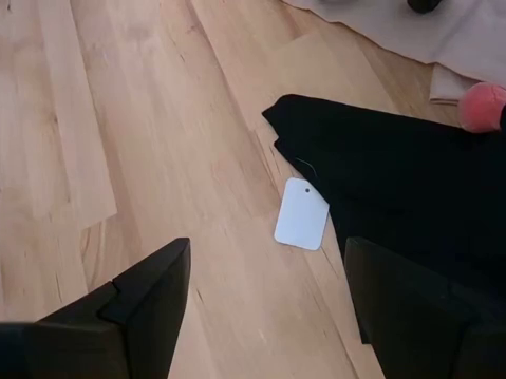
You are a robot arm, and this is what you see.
### What lateral offset separates the white tag from the gripper's fingertips?
Laterally, the white tag lies away from the gripper tips by 3.6 centimetres right.

### What lateral offset separates the pink-red ball from the gripper's fingertips?
Laterally, the pink-red ball lies away from the gripper tips by 14.8 centimetres right.

### How far does the hand need to go straight ahead to be even with the white tag?
Measured along the approach axis, the fingertips are short of the white tag by 14.5 centimetres.

### The pink-red ball — how far ahead of the fingertips along the approach axis?
To be level with the pink-red ball, the gripper must still advance 13.3 centimetres.

